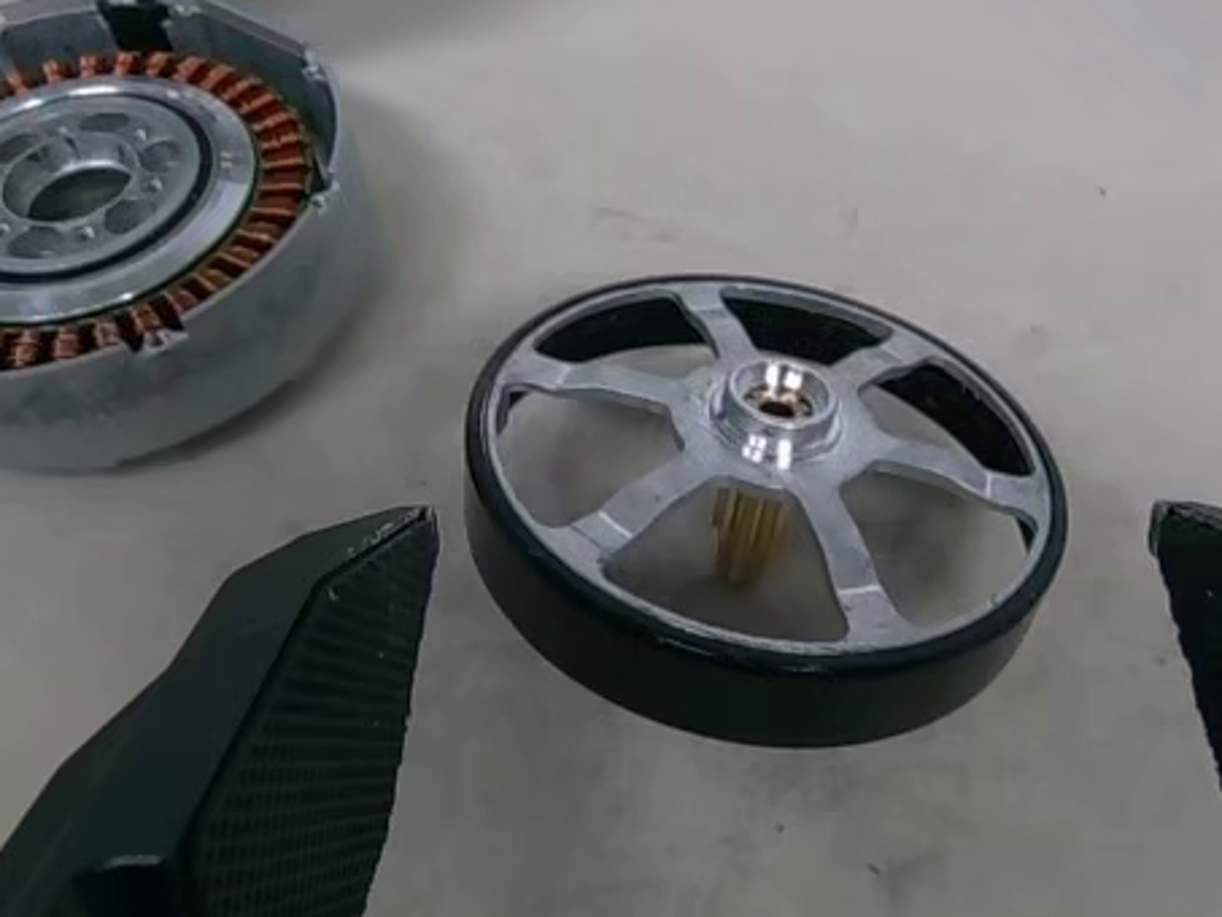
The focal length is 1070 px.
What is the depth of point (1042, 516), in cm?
14.1
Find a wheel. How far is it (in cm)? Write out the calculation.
Position in the image: (778, 424)
Edges: (468, 493), (1063, 530)
Size in the image = √((1063 - 468)² + (530 - 493)²) = 596 px
True size ≈ 7.7 cm
Distance = focal length × true size / size in the image = 1070 × 7.7 / 596 = 13.8 cm
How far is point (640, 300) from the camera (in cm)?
16.7
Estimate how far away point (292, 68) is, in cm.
19.1
